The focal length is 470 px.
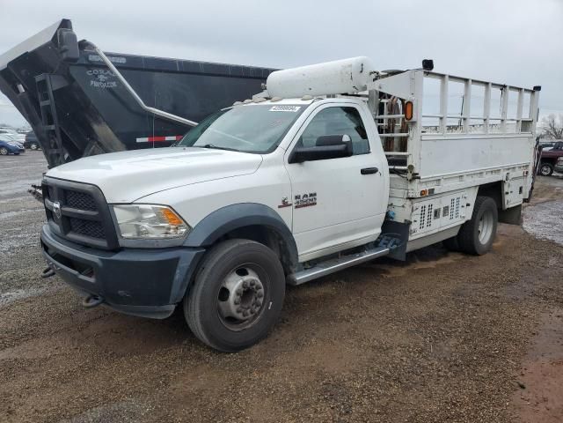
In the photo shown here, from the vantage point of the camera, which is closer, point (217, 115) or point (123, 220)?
point (123, 220)

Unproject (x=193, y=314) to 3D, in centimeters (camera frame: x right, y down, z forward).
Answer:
(-65, 76, 350)

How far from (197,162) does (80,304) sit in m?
2.17

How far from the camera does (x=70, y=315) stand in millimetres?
4520

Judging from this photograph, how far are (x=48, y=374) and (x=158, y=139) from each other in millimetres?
4646

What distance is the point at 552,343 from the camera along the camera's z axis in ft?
13.3

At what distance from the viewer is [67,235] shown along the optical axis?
373 cm

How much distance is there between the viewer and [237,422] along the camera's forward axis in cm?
294

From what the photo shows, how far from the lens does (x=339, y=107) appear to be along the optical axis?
4.83 m

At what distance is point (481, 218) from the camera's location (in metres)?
7.04

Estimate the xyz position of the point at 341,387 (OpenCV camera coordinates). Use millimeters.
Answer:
(424, 1234, 3316)

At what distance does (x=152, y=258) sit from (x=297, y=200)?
1451 mm

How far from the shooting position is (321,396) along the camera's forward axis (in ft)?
10.5

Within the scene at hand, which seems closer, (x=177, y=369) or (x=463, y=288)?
(x=177, y=369)

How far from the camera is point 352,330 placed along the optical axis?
4.24m

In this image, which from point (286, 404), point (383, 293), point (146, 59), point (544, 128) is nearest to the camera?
point (286, 404)

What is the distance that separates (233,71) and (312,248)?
484 cm

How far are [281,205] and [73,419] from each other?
7.13 ft

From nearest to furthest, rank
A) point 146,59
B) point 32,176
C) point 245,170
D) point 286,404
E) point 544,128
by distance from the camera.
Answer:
point 286,404
point 245,170
point 146,59
point 32,176
point 544,128

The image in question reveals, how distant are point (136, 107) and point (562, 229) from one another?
788 cm

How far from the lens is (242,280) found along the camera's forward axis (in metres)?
3.70

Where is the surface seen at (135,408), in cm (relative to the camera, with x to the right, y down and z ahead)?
(-95, 128, 307)

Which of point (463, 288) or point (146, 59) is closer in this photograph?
point (463, 288)
